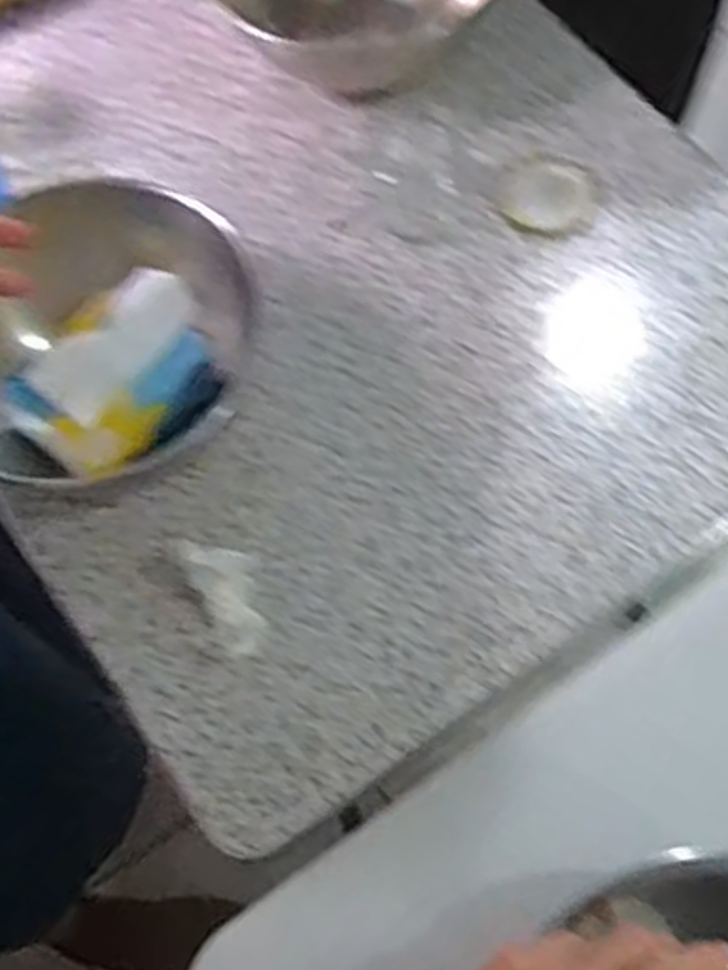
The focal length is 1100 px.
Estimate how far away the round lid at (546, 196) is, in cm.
85.4
